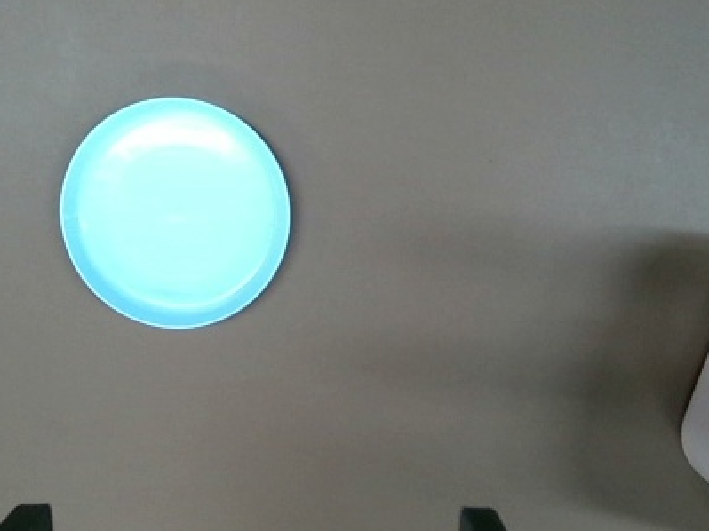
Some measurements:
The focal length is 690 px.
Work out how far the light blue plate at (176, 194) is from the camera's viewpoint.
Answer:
About 0.562m.
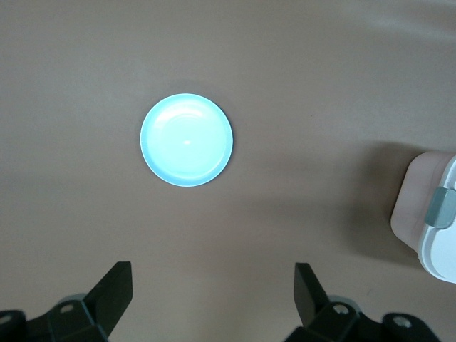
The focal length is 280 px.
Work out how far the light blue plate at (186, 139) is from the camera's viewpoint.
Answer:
About 0.564m.
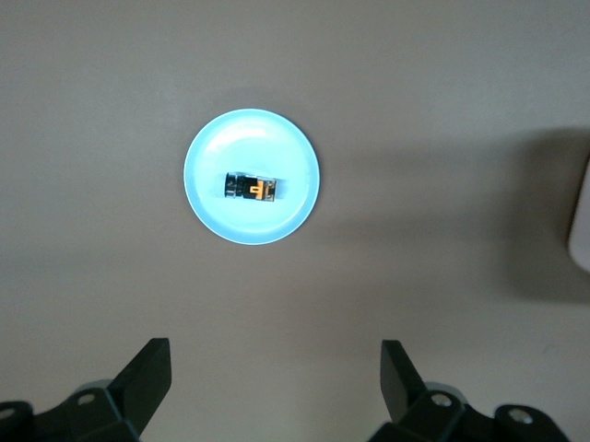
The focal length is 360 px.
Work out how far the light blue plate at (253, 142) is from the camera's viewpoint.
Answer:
About 0.488m.
